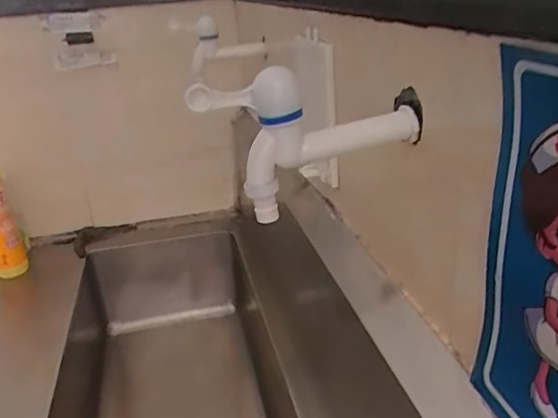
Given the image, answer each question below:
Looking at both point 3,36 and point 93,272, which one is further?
point 3,36

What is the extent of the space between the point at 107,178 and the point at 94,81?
297 millimetres

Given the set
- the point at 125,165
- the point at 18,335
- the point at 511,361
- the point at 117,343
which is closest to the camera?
the point at 511,361

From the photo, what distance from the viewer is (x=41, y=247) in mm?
1088

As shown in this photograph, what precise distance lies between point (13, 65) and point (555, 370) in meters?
1.830

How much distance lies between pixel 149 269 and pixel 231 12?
58.4 centimetres

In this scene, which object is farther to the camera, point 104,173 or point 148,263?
point 104,173

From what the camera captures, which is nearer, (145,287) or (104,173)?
(145,287)

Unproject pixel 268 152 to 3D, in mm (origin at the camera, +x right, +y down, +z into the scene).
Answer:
(-7, -38, 347)

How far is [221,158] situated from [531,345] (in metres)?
1.017

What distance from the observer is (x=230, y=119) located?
3.723 ft

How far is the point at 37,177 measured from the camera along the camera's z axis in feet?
5.665

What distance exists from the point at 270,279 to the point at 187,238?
0.203 m

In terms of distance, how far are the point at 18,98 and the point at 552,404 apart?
5.910ft

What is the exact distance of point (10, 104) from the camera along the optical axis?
1.703 meters

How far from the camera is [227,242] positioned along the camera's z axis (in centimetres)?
113.3

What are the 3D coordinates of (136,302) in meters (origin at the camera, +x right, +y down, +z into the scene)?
(-0.309, 0.204, 1.127)

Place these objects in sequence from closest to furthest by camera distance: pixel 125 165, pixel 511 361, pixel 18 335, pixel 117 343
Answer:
pixel 511 361, pixel 18 335, pixel 117 343, pixel 125 165

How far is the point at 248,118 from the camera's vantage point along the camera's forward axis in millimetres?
1060

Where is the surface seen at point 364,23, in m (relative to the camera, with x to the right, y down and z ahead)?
(0.083, -0.180, 0.503)

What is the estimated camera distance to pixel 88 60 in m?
1.035

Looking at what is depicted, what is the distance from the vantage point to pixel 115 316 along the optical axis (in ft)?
3.649

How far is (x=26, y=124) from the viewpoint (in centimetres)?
170.3
